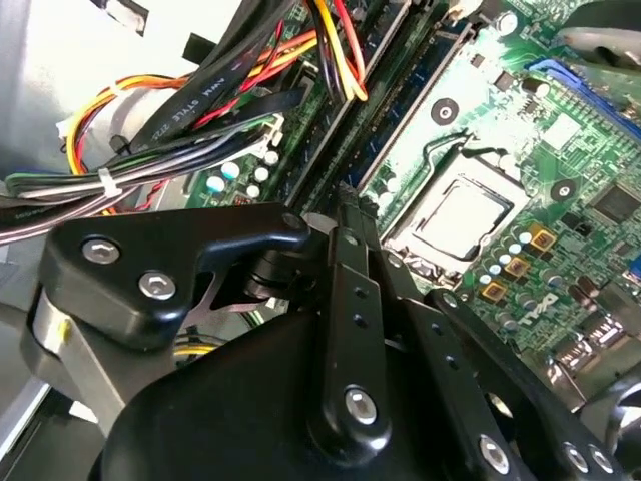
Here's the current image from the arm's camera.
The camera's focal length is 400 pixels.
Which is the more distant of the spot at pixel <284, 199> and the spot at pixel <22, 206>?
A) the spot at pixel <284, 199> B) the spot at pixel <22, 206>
A
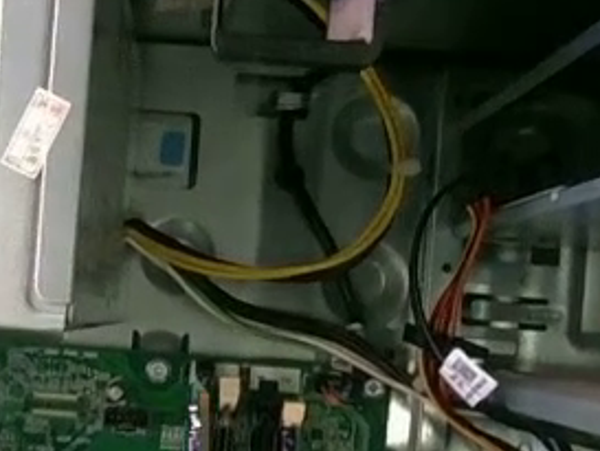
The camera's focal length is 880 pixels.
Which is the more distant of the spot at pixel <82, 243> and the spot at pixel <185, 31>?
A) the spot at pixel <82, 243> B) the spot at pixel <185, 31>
B
